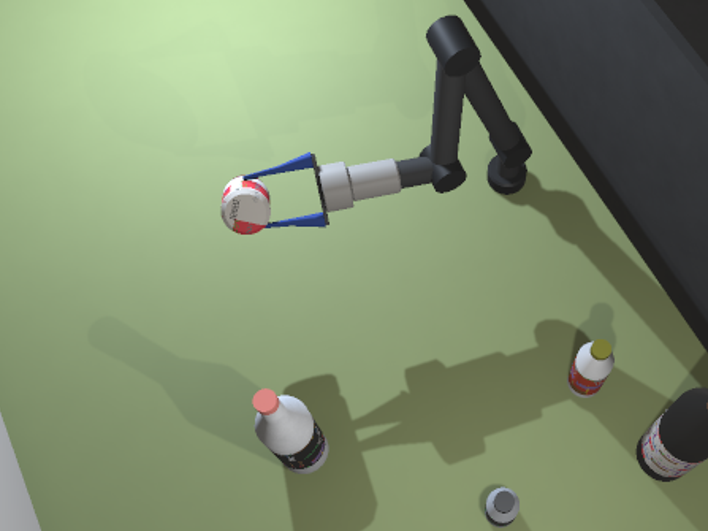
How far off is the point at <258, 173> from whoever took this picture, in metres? ~1.218m
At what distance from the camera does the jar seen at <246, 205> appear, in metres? ~1.187m
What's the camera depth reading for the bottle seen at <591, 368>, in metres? ~1.181m
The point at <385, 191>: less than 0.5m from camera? no
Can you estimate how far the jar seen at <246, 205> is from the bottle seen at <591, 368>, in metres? ~0.557m
